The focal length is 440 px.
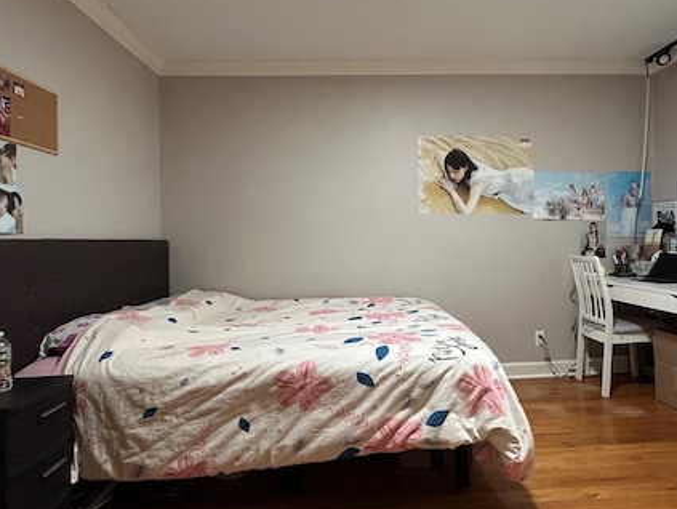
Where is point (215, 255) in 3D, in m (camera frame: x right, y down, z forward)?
(-0.92, -0.01, 3.43)

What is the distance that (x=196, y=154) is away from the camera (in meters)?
3.41

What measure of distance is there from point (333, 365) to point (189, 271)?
6.65 feet

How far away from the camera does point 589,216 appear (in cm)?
331

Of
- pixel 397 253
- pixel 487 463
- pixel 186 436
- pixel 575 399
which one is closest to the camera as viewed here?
pixel 186 436

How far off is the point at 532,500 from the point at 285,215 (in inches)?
93.5

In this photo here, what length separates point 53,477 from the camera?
5.28 ft

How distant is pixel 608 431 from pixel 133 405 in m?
2.38

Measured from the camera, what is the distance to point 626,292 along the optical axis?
282 cm

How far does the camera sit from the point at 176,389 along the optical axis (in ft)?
5.71

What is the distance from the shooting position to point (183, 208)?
3.42m

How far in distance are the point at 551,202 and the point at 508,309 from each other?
90 cm

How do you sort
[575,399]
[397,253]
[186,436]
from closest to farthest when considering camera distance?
[186,436], [575,399], [397,253]

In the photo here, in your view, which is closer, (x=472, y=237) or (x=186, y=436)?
(x=186, y=436)

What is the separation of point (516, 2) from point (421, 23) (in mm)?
556

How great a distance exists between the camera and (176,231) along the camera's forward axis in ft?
11.2

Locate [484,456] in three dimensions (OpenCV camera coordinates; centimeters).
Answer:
(60, 82, 181)

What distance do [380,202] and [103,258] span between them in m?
1.86

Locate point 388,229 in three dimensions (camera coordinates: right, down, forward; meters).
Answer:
(0.39, -0.20, 3.37)

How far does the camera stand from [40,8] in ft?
6.96

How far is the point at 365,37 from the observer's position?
112 inches

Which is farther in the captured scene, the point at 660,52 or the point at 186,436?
the point at 660,52

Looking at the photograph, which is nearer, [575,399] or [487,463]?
[487,463]
